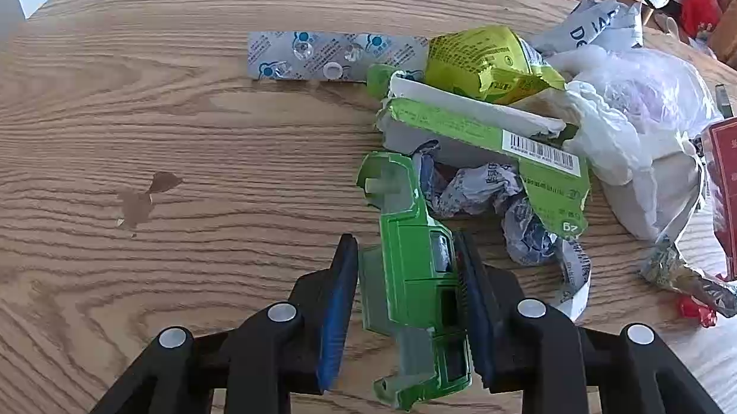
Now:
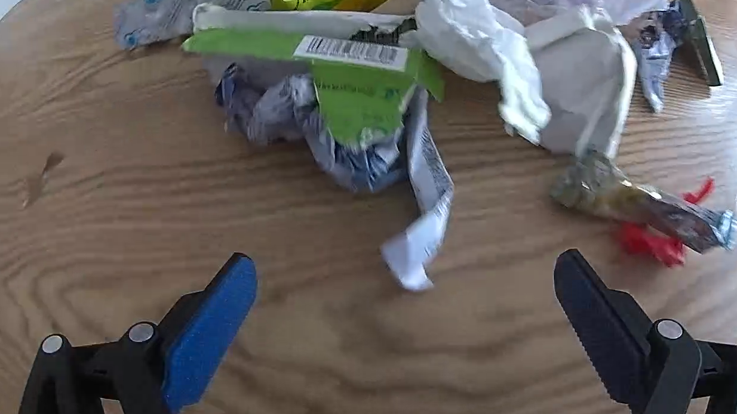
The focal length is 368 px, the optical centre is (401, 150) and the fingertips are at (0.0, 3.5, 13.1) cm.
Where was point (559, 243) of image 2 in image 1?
[639, 307]
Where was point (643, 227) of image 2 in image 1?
[690, 298]
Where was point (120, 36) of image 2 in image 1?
[255, 63]
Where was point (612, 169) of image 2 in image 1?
[678, 255]
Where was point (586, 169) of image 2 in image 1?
[662, 254]
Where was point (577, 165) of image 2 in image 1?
[655, 250]
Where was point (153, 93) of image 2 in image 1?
[292, 134]
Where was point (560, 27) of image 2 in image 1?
[662, 148]
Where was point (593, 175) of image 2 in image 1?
[666, 258]
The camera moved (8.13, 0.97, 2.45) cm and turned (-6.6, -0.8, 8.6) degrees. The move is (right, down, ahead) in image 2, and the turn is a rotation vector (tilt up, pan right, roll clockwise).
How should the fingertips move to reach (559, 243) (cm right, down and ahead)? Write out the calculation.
In image 1: (639, 307)
Lens distortion: too large to triangulate
Estimated depth ≈ 14.6 cm
Right of the camera ≈ 6.9 cm
Down from the camera ≈ 4.1 cm
From the fingertips = (right, down, depth) - fingertips = (6.9, 4.1, 14.6) - (0.0, 3.5, 13.1) = (6.9, 0.6, 1.5) cm
Between the fingers? no
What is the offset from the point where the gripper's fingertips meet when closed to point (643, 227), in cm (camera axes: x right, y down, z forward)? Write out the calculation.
In image 1: (690, 298)
Lens distortion: too large to triangulate
Estimated depth ≈ 14.0 cm
Right of the camera ≈ 11.1 cm
Down from the camera ≈ 3.5 cm
From the fingertips = (right, down, depth) - fingertips = (11.1, 3.5, 14.0) - (0.0, 3.5, 13.1) = (11.1, 0.0, 0.9) cm
Between the fingers? no
